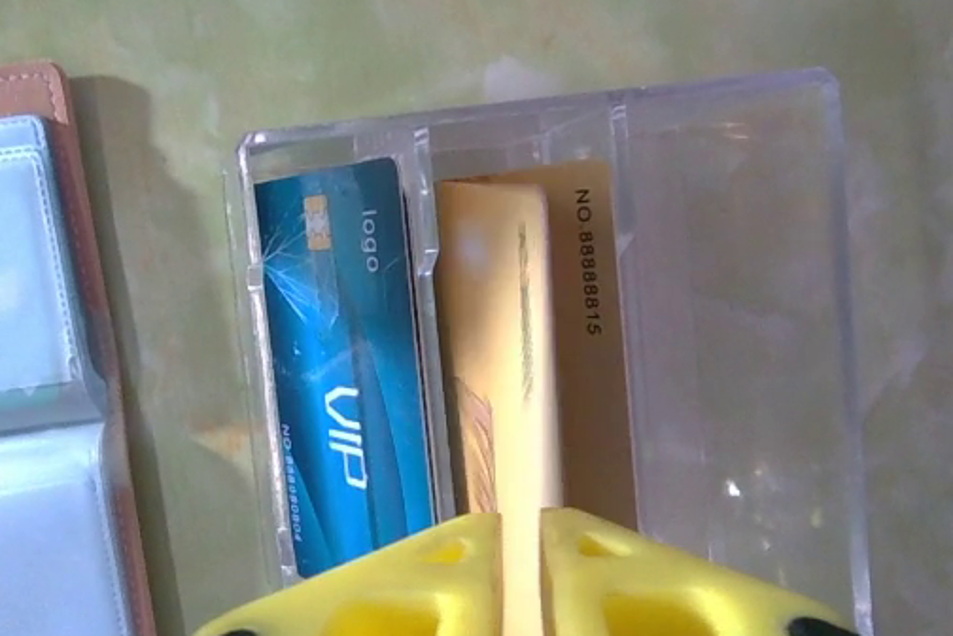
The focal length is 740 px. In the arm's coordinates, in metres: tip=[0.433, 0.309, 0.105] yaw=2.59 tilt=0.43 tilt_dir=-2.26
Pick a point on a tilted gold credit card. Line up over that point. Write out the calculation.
Tilted gold credit card: at (503, 351)
Where the gripper would land: (511, 481)
Offset right in the image ~ -0.001 m
Offset up in the image ~ 0.021 m
Image right, in the arm's axes = (cos(yaw), sin(yaw)) = (cos(2.59), sin(2.59)) = (-0.852, 0.524)
Image up, in the arm's axes = (-sin(yaw), cos(yaw)) = (-0.524, -0.852)
Move = offset right * image right + offset up * image up = -0.001 * (-0.852, 0.524) + 0.021 * (-0.524, -0.852) = (-0.010, -0.018) m
Target = tip + move = (0.433, 0.309) + (-0.010, -0.018) = (0.423, 0.291) m
Distance to move = sqrt((-0.010)**2 + (-0.018)**2) = 0.021 m
Lined up before the move (within 0.02 m)? 0.021 >= 0.02, so no
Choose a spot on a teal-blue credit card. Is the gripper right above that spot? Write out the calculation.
Teal-blue credit card: at (343, 360)
Where the gripper would land: (511, 481)
Offset right in the image ~ -0.032 m
Offset up in the image ~ 0.017 m
Image right, in the arm's axes = (cos(yaw), sin(yaw)) = (cos(2.59), sin(2.59)) = (-0.852, 0.524)
Image up, in the arm's axes = (-sin(yaw), cos(yaw)) = (-0.524, -0.852)
Move = offset right * image right + offset up * image up = -0.032 * (-0.852, 0.524) + 0.017 * (-0.524, -0.852) = (0.018, -0.031) m
Target = tip + move = (0.433, 0.309) + (0.018, -0.031) = (0.451, 0.278) m
Distance to move = sqrt(0.018**2 + (-0.031)**2) = 0.036 m
Lined up (within 0.02 m)? 0.036 >= 0.02, so no
